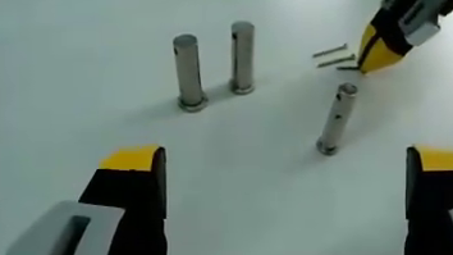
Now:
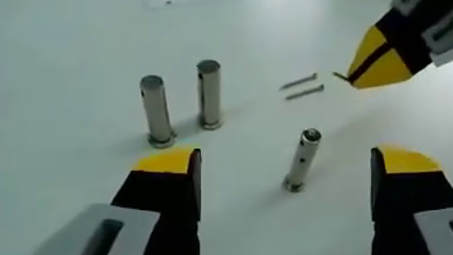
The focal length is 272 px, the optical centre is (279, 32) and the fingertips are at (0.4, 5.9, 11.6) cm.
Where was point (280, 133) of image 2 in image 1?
[312, 100]
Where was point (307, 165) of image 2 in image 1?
[343, 123]
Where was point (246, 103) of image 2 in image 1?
[277, 70]
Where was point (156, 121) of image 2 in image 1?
[188, 83]
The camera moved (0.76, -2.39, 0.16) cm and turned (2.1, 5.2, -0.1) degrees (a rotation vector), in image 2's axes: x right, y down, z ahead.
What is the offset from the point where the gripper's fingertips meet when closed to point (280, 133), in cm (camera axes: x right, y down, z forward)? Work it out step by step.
In image 1: (312, 100)
Lens distortion: too large to triangulate
Depth by eye ≈ 24.5 cm
Right of the camera ≈ 0.1 cm
Down from the camera ≈ 9.6 cm
Offset = (right, down, depth) - fingertips = (0.1, 9.6, 24.5) - (0.4, 5.9, 11.6) = (-0.3, 3.7, 12.9) cm
Between the fingers? no
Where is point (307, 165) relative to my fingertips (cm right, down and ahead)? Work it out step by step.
In image 1: (343, 123)
Lens distortion: too large to triangulate
Depth by eye ≈ 17.6 cm
Right of the camera ≈ 2.0 cm
Down from the camera ≈ 9.4 cm
Offset = (right, down, depth) - fingertips = (2.0, 9.4, 17.6) - (0.4, 5.9, 11.6) = (1.6, 3.5, 6.0) cm
Between the fingers? no
